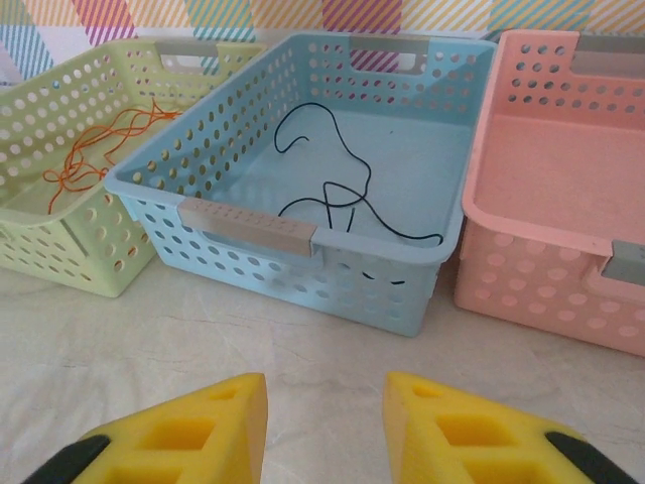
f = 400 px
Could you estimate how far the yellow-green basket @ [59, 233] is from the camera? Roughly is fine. About 23 centimeters.
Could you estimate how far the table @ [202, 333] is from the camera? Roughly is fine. About 25 centimeters.
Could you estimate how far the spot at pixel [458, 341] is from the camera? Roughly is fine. About 24 centimeters.
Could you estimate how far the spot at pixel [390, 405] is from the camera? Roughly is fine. About 8 centimeters.
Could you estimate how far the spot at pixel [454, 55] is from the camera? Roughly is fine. About 37 centimeters.
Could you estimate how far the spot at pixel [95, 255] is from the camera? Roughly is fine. About 25 centimeters.
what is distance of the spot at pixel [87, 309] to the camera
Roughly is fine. About 28 centimeters.
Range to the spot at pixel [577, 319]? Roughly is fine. About 21 centimeters.
